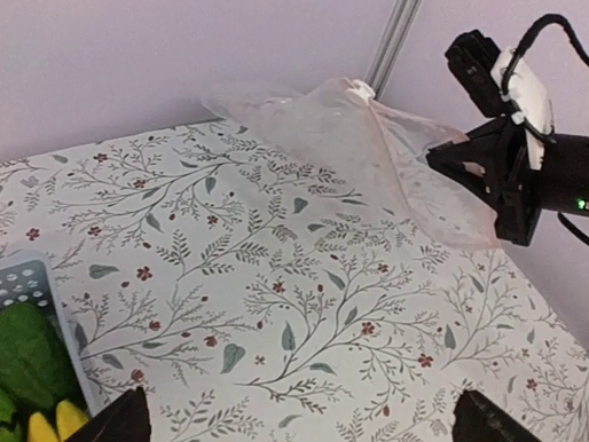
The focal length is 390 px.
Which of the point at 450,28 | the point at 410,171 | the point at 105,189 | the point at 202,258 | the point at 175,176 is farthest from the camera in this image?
the point at 450,28

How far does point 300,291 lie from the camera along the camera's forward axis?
41.9 cm

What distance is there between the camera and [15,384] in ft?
0.733

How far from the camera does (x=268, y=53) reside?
0.570 meters

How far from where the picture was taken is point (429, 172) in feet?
1.029

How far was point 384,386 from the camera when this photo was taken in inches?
14.32

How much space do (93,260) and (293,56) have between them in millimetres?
440

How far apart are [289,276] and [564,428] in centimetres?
40.5

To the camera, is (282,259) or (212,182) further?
(212,182)

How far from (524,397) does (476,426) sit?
41.9 centimetres

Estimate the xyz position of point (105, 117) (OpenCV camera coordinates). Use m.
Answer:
(-0.264, -0.144, 0.491)

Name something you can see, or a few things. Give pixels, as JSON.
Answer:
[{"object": "bag", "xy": [361, 154]}]

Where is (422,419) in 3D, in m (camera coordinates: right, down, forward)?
(0.128, 0.201, 0.346)

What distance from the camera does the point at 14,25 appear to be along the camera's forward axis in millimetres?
324

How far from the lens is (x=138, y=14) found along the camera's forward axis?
1.347 feet

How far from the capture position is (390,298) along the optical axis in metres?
0.441

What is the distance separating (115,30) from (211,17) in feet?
0.434

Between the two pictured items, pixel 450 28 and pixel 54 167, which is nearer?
pixel 54 167
